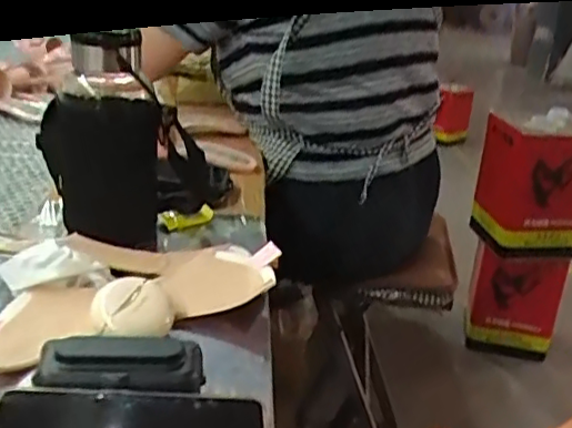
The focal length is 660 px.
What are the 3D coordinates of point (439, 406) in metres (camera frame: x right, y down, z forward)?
(0.440, 0.554, 1.891)

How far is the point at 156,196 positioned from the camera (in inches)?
29.37

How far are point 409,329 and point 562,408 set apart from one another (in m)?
0.50

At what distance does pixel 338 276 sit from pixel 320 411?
1.950ft

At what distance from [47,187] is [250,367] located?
42.4 centimetres

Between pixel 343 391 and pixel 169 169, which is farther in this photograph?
pixel 343 391

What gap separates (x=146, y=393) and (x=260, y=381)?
3.55 inches

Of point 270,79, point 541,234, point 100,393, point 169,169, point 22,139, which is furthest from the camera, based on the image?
point 541,234

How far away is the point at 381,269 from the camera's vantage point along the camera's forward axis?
3.450 ft

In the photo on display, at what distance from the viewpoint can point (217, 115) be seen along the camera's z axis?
3.329 feet

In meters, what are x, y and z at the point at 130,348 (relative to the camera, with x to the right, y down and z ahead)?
(-0.105, 0.091, 0.456)

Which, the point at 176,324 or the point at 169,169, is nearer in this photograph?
the point at 176,324

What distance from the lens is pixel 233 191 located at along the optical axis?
2.666ft

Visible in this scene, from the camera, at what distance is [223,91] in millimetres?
1091

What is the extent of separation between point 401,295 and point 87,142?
65.7 centimetres

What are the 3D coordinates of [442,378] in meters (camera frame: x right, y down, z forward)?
(0.457, 0.482, 1.920)

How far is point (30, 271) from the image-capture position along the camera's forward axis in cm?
53.6

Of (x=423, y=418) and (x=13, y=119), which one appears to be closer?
(x=13, y=119)

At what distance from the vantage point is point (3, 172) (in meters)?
0.85

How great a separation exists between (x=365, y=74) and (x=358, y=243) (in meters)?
0.26

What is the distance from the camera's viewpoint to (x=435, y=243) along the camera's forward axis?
1242 millimetres

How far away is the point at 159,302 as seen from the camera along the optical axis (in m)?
0.51

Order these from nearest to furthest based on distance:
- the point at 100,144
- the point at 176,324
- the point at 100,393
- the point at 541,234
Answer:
the point at 100,393, the point at 176,324, the point at 100,144, the point at 541,234
